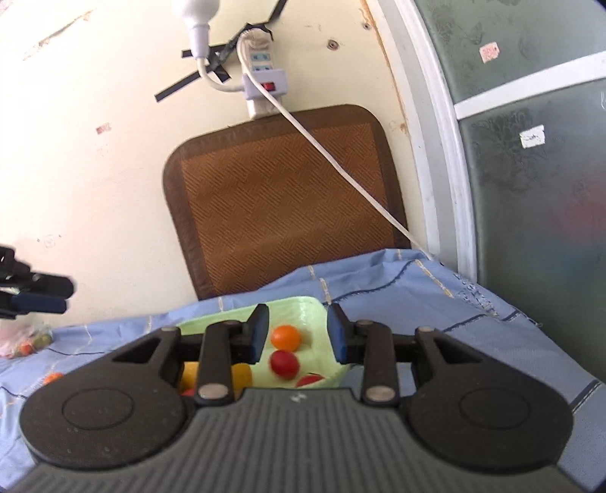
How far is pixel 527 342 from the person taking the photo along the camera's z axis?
0.592ft

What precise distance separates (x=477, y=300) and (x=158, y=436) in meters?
0.37

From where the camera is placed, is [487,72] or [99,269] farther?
[99,269]

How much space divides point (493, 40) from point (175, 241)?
55.5 centimetres

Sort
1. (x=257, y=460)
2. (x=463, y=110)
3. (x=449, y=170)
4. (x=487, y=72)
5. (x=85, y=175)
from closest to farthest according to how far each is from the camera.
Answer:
(x=257, y=460) < (x=487, y=72) < (x=463, y=110) < (x=449, y=170) < (x=85, y=175)

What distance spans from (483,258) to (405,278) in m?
0.14

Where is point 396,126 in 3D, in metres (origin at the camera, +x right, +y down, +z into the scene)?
(0.182, -0.211, 0.460)

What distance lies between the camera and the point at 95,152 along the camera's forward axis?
1.345ft

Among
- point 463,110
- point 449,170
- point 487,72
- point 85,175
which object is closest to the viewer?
point 487,72

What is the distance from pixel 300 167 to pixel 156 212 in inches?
10.02

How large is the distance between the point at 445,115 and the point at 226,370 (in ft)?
1.42

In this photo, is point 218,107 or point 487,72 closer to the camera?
point 487,72

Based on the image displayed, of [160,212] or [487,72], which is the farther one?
[160,212]

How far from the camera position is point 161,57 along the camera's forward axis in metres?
0.40

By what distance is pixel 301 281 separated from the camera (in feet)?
1.44

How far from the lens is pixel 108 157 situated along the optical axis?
415mm

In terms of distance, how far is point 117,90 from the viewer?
1.302 feet

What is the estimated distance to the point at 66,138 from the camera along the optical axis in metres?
0.40

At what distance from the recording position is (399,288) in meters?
0.39

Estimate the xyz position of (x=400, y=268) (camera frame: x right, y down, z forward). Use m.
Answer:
(0.157, 0.038, 0.408)

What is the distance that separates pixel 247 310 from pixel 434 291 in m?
0.24

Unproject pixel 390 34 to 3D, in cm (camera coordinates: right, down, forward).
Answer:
(17.1, -37.9, 39.0)

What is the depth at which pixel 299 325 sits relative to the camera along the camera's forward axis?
0.30 m
